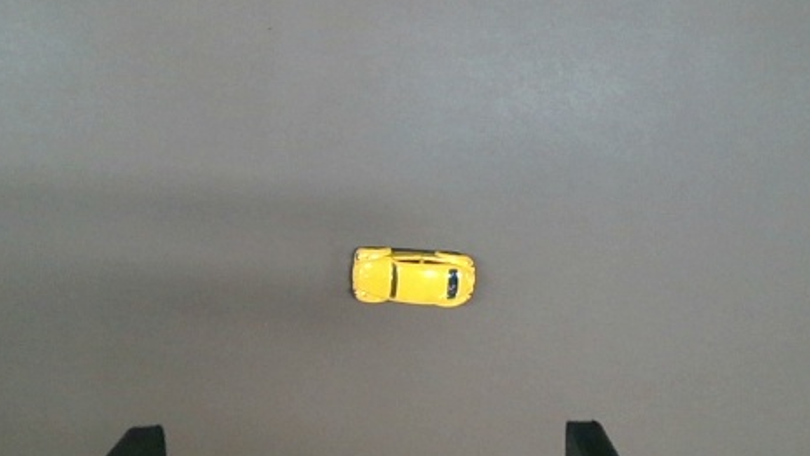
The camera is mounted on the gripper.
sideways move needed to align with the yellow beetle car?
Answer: 2.7 cm to the right
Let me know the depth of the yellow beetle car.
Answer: Around 57.5 cm
